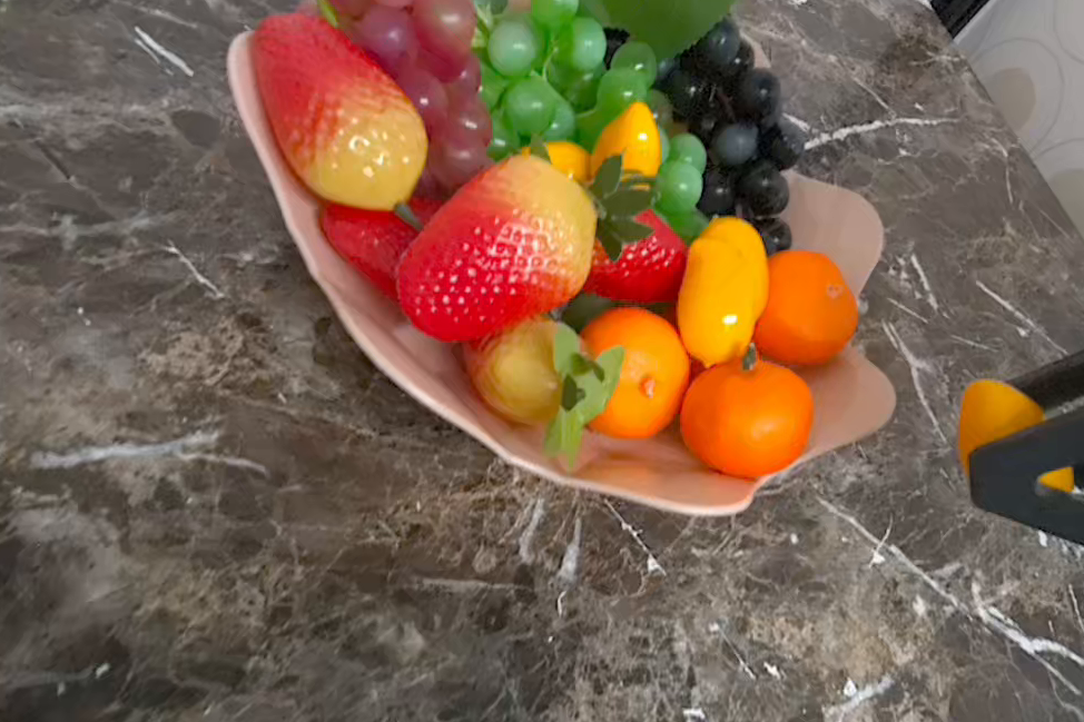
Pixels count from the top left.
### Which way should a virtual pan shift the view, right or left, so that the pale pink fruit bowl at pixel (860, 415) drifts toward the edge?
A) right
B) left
B) left

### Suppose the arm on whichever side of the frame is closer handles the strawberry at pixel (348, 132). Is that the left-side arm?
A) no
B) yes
B) yes

